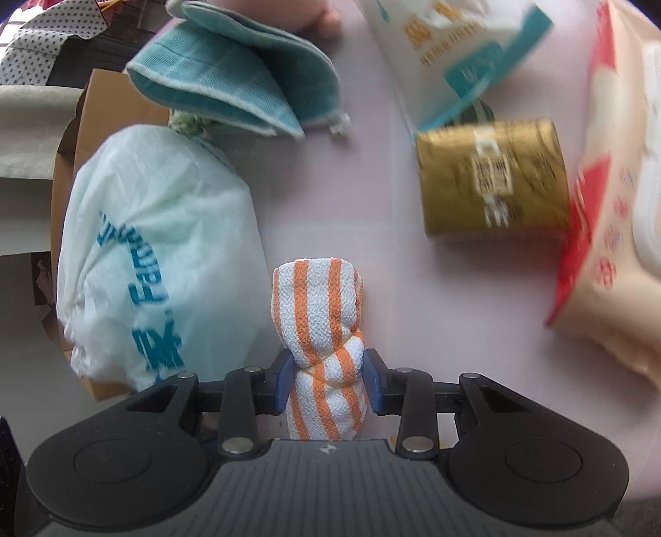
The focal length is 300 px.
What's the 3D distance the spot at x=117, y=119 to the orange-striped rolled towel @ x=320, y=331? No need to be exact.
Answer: 34 centimeters.
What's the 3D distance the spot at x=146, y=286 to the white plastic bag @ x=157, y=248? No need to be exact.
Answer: 3 centimeters.
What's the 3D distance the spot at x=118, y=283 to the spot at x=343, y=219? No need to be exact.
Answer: 15 centimeters.
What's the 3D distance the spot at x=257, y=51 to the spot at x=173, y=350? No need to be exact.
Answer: 23 centimeters.
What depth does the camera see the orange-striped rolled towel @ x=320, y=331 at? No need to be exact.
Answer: 13 centimeters.
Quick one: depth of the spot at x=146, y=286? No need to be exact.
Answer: 16 centimeters.
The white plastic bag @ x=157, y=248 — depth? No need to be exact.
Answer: 18 centimeters.
